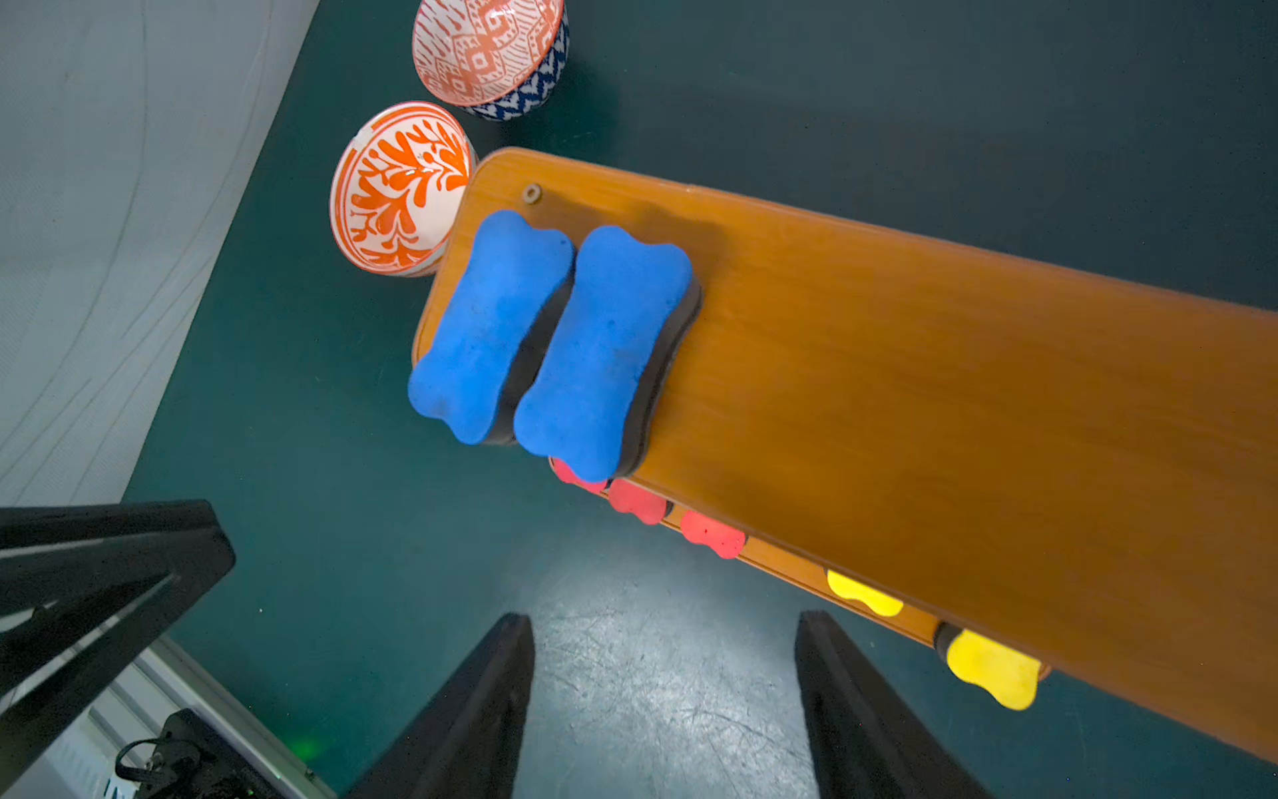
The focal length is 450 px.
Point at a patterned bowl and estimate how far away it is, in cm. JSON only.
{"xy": [406, 168], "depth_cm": 33.5}
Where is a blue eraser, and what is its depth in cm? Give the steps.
Pixel: (476, 370)
Edge pixels: (451, 429), (539, 230)
Apparent span = √((539 − 451)² + (429 − 230)²) = 218 px
Actual span ≈ 6.6 cm
Depth = focal length × actual span ÷ apparent span = 450 × 6.6 ÷ 218 = 13.6 cm
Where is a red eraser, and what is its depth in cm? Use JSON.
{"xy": [623, 503], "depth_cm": 26.7}
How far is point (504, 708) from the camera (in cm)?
8.1
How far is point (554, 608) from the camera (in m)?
0.298
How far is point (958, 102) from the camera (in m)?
0.279
